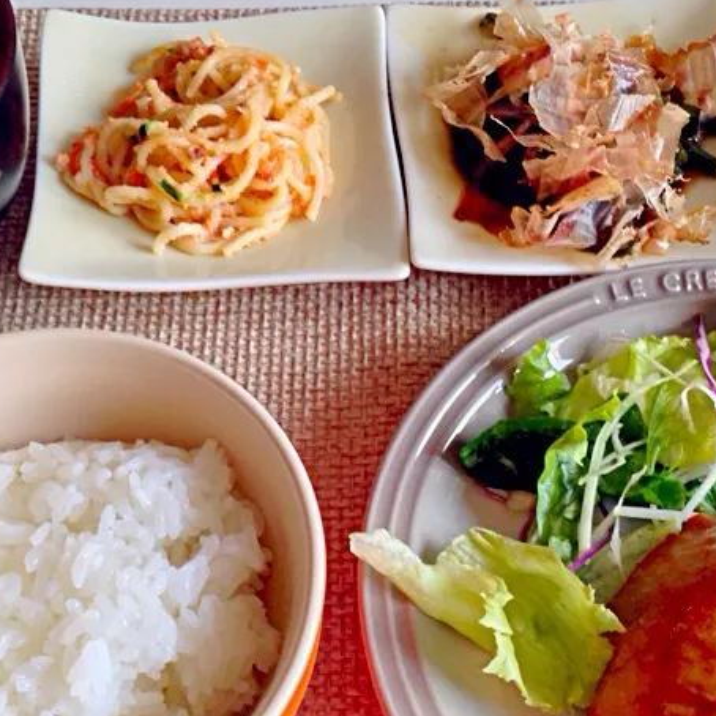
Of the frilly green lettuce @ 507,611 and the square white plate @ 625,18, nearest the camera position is the frilly green lettuce.
